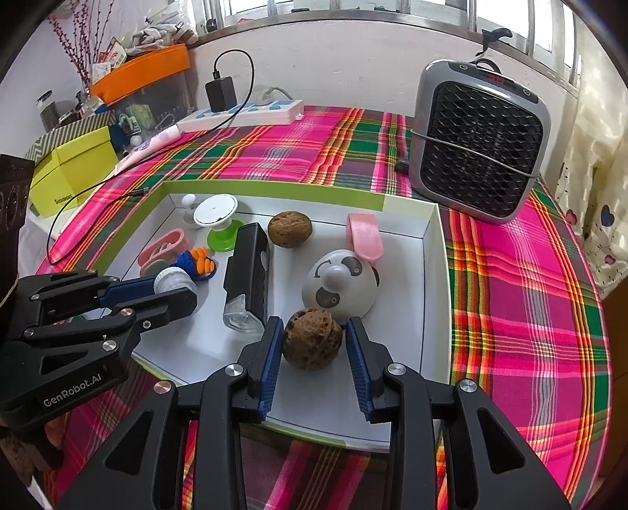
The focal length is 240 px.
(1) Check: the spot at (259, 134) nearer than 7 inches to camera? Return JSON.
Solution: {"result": false}
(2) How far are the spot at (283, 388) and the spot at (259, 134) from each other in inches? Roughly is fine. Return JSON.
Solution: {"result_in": 13}
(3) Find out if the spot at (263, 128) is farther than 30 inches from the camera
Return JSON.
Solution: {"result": false}
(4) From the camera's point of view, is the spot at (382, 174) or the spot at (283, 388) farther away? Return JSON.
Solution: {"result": "spot at (382, 174)"}
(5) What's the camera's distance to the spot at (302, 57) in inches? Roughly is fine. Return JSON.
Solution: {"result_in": 15}
